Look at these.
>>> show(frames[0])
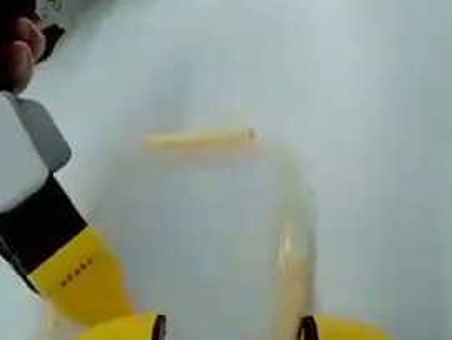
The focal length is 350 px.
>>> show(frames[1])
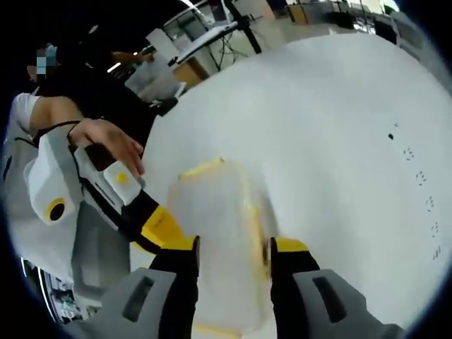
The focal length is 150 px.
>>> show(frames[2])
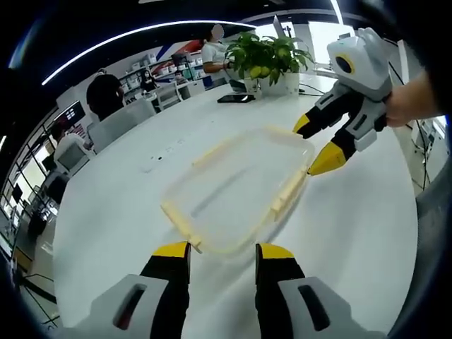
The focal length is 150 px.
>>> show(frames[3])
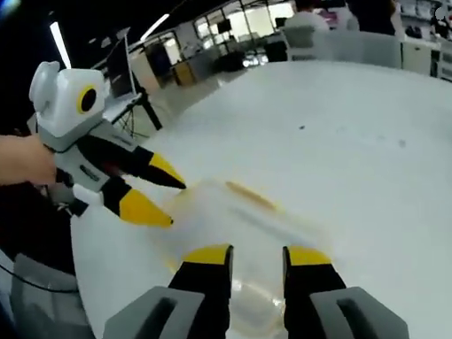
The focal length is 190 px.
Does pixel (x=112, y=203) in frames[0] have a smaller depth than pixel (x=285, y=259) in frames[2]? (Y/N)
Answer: N
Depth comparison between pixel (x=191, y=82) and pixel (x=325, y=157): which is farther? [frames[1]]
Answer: Pixel (x=191, y=82)
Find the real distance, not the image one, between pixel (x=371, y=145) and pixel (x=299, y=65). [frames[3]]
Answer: Roughly 26.4 in
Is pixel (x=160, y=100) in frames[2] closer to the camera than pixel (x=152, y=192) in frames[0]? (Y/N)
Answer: N
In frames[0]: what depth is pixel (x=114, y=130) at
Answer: Roughly 12.1 in
